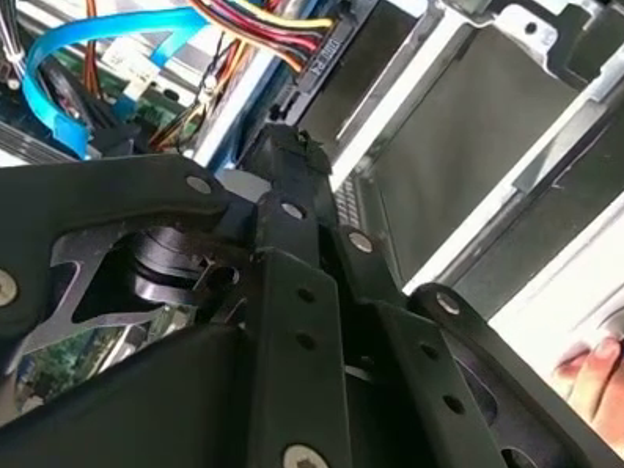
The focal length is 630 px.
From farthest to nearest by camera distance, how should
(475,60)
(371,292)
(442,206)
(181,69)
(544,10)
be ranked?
(181,69), (475,60), (442,206), (544,10), (371,292)

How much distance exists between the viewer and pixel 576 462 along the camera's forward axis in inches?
3.78

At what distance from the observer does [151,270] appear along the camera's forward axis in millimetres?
108

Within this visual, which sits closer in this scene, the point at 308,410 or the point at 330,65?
the point at 308,410

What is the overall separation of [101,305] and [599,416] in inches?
15.34

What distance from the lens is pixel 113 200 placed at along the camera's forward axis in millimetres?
94

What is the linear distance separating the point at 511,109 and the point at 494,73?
3.7 centimetres

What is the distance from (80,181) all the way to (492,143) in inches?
7.46

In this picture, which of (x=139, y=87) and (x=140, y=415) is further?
(x=139, y=87)

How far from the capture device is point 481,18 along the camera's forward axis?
0.17 meters

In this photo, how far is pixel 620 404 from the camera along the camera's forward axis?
0.41m

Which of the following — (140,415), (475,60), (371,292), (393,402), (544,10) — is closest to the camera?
(140,415)

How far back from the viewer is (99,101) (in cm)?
27.5

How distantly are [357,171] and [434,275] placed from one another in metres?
0.16

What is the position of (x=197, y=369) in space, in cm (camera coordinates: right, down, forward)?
(-1.4, 1.7, 7.7)

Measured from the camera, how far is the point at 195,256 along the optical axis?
0.11 metres

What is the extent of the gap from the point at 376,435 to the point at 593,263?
1.214ft

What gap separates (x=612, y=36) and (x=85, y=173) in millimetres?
137

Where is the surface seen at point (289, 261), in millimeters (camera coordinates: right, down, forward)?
(-4, 4, 98)

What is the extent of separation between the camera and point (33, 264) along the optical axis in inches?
2.90

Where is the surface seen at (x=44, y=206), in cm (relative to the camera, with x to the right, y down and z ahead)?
(-3.7, -0.4, 8.3)

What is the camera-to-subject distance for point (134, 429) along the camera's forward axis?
0.07 metres
